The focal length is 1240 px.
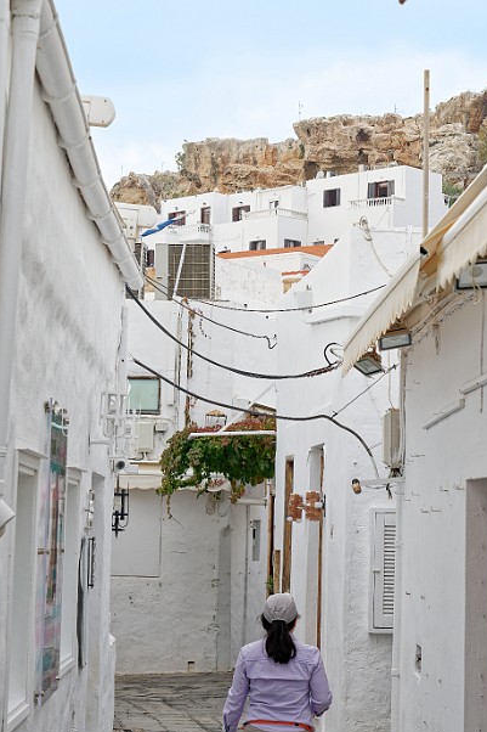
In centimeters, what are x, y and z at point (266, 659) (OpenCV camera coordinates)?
(13, 169, 710)

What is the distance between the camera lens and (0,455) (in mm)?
4009

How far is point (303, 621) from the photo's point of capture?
51.8 ft

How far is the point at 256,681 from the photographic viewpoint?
706 centimetres

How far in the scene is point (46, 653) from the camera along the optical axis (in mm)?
6261

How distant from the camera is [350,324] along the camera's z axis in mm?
14580

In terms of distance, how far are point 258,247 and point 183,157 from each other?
18.1 m

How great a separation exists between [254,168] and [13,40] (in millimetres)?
69223

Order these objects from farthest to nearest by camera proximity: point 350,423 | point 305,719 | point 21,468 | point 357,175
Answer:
point 357,175 → point 350,423 → point 305,719 → point 21,468

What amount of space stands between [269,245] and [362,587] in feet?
155

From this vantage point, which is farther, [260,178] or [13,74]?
[260,178]

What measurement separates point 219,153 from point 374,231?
61700 millimetres

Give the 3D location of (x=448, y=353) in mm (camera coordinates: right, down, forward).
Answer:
(1460, -90, 8853)

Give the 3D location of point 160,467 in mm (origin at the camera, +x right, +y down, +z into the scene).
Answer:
(-1546, 1898, 23199)

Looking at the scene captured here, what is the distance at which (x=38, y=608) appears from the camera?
5962mm

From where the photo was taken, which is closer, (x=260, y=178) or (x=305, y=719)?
(x=305, y=719)

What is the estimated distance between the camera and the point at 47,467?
6.20m

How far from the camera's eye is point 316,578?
609 inches

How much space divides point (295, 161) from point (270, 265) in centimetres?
2779

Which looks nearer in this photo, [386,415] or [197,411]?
[386,415]

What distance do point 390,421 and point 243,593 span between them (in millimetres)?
13111

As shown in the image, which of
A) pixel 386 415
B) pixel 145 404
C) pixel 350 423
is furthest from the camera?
pixel 145 404

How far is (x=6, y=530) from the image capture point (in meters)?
4.97
